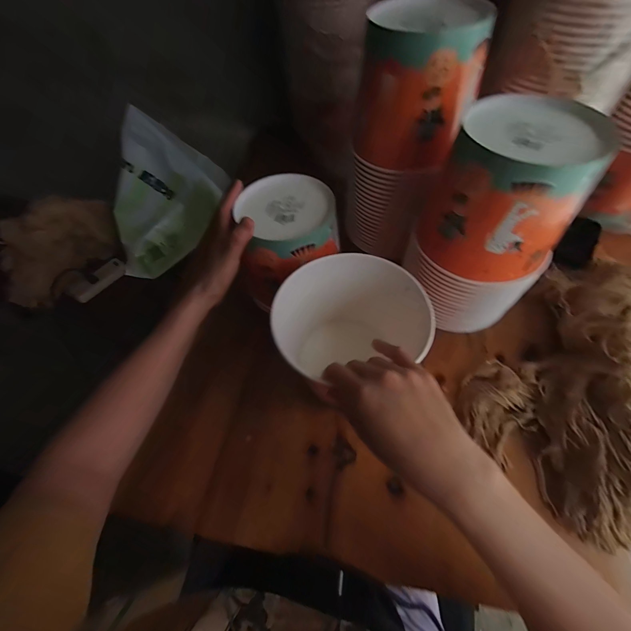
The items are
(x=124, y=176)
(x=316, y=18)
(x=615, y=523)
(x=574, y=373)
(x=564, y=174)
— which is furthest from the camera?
(x=124, y=176)

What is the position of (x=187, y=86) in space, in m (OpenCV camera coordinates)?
(-0.292, -0.523, 0.673)

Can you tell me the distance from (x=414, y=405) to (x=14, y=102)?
2.863 feet

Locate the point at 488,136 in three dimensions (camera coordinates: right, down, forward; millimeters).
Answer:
(159, -165, 271)

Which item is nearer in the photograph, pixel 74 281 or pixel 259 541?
pixel 259 541

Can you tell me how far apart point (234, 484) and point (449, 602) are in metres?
0.419

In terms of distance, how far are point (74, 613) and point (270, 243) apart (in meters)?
0.356

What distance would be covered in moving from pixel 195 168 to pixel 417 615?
0.940 m

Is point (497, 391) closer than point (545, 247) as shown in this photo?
No

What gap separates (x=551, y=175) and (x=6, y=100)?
0.874 m

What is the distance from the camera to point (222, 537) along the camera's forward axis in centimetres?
32.2

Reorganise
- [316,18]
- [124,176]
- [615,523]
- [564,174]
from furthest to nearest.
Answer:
1. [124,176]
2. [316,18]
3. [615,523]
4. [564,174]

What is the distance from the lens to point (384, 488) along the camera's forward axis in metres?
0.339

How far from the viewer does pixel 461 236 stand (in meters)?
0.316

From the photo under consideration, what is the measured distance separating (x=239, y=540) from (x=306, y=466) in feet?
0.330

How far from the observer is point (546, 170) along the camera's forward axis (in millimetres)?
245

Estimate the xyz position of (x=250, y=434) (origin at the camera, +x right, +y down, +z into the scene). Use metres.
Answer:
(-0.086, 0.156, 0.387)

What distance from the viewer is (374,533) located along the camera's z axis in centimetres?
32.1

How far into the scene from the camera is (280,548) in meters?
0.313

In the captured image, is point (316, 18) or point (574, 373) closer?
point (574, 373)

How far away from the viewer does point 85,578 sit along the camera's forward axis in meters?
0.233

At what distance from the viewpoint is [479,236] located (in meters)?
0.302

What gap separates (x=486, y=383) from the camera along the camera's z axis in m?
0.378
